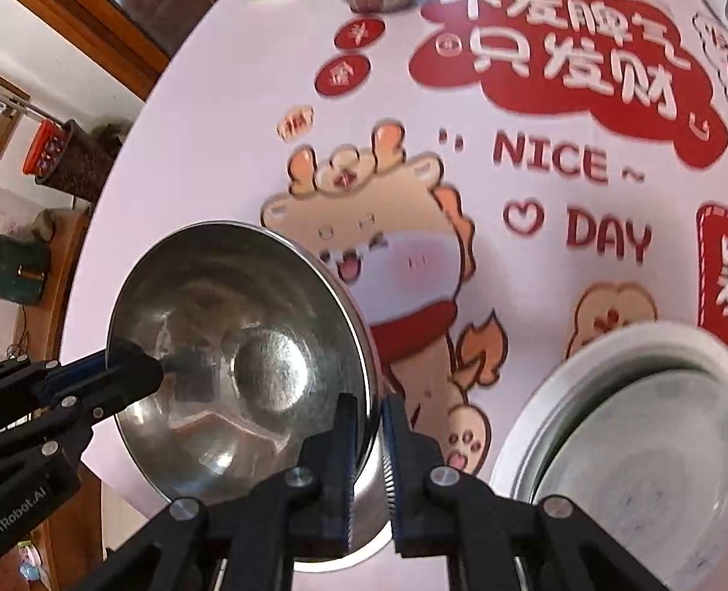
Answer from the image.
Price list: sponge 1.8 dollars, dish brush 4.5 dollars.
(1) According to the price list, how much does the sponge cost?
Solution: 1.8 dollars
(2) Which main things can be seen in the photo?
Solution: The photo shows a shiny metal bowl, black gripper parts, pale round dishes at the lower right, and a table with a printed cartoon design.
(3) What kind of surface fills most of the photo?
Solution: It is a pale tabletop or table covering printed with cartoon pictures, English words and Chinese characters.
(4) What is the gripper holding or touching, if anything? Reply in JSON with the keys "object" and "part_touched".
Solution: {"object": "shiny metal bowl", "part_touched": "rim"}
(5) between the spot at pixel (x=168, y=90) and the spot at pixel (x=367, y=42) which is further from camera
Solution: The spot at pixel (x=168, y=90).
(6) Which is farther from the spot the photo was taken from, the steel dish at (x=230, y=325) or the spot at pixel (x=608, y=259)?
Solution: The spot at pixel (x=608, y=259).
